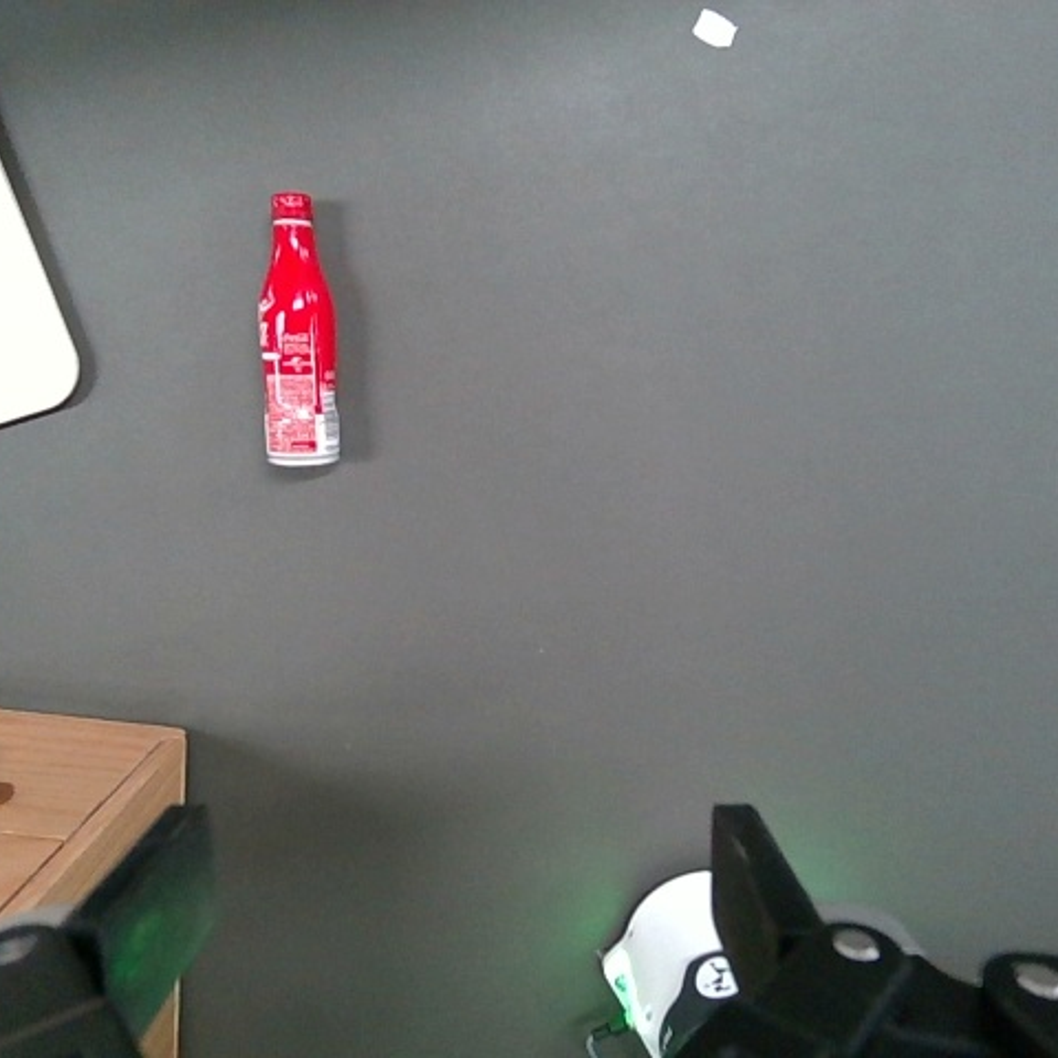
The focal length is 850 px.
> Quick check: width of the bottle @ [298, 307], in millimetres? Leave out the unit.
50
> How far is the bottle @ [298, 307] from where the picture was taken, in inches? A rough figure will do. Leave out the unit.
23
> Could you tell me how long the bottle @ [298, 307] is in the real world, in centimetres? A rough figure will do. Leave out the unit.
19
